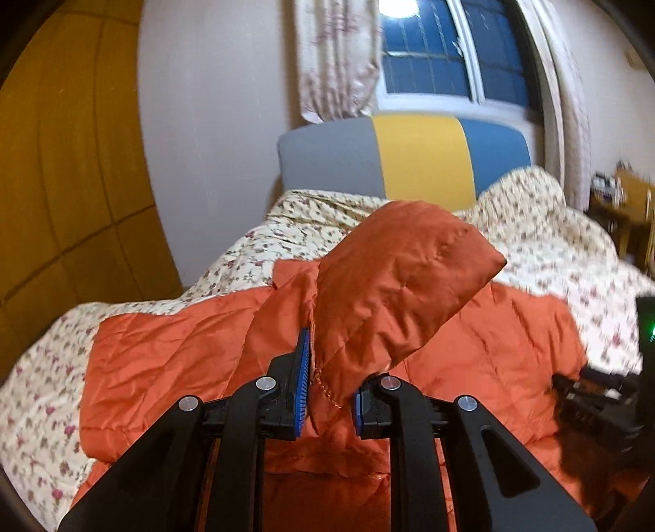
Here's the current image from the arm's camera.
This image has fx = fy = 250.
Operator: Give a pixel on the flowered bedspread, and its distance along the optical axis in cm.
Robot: (286, 228), 78.6 centimetres
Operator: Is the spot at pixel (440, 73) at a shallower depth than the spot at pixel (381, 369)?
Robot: no
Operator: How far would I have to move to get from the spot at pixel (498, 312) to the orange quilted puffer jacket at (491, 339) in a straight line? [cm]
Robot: About 4.7 centimetres apart.
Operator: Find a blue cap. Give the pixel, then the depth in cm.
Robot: This image doesn't seem to have a blue cap in it.
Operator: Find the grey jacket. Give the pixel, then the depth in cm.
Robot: I'd need a view that shows the grey jacket, and this one doesn't.
